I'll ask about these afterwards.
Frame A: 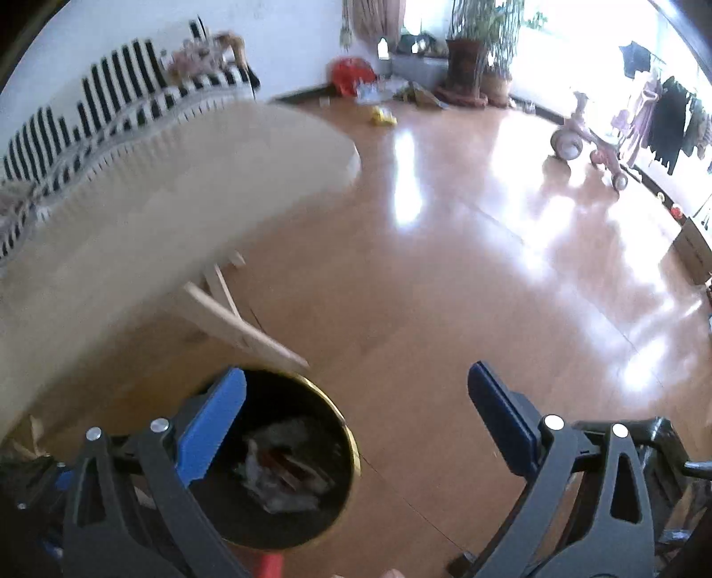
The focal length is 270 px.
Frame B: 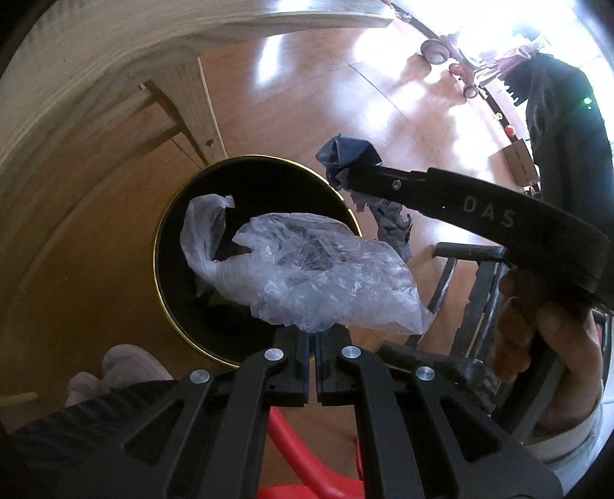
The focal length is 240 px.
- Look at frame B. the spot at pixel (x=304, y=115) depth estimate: 70 cm
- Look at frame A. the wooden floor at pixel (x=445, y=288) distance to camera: 72 cm
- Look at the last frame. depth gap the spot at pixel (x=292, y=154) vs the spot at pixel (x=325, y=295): 54 cm
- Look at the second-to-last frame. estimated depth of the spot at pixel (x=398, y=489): 44 cm
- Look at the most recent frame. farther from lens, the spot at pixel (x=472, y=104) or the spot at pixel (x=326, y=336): The spot at pixel (x=472, y=104)
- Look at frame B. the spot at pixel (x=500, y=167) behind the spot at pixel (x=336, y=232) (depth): 126 cm
